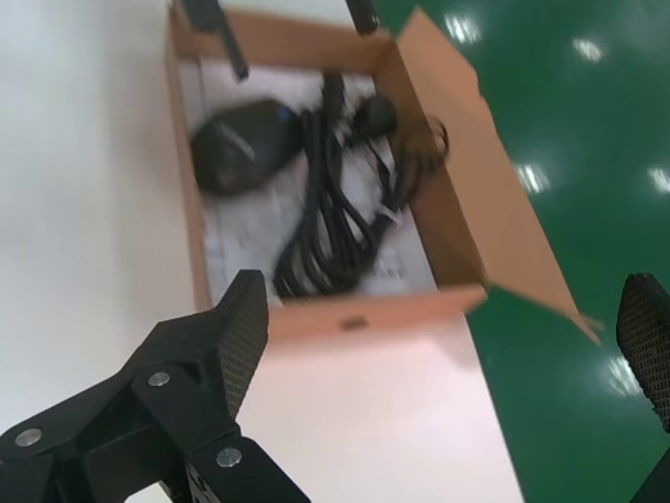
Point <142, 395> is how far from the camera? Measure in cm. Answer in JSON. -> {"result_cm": 10.2}
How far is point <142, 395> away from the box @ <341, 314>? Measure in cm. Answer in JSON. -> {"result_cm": 21.7}
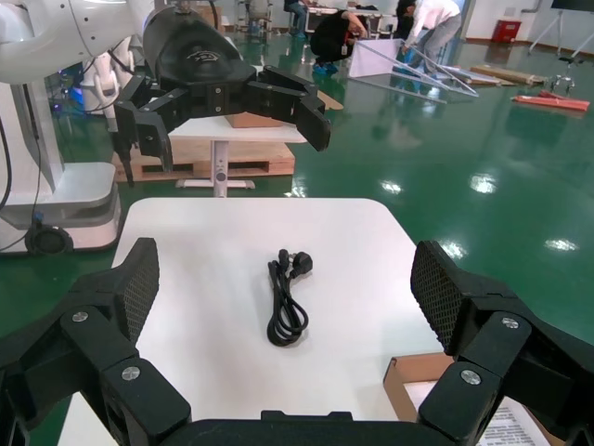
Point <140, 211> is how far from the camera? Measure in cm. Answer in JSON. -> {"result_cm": 79.5}
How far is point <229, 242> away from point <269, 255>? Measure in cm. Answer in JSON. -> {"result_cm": 8.3}
